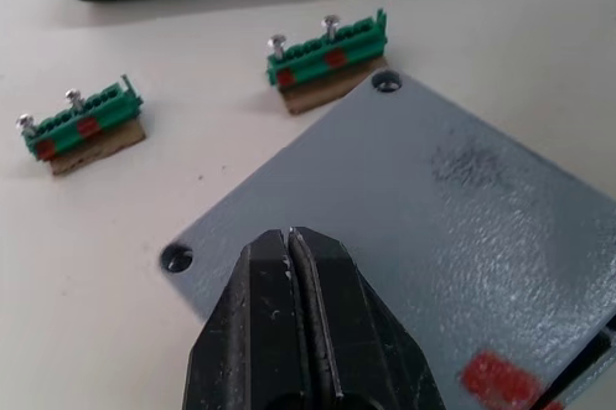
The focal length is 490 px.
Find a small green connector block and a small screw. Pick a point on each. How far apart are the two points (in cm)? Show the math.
Small green connector block: pixel (357, 42), depth ≈ 18.6 cm
Small screw: pixel (278, 40), depth ≈ 18.3 cm
Difference in the image plane ≈ 3.1 cm
Depth difference = 18.6 - 18.3 = 0.3 cm
Distance = sqrt(difference in the image plane^2 + depth difference^2) = sqrt(3.1^2 + 0.3^2) = 3.1 cm
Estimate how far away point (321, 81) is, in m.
0.193
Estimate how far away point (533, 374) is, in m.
0.087
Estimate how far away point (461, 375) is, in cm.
8.9
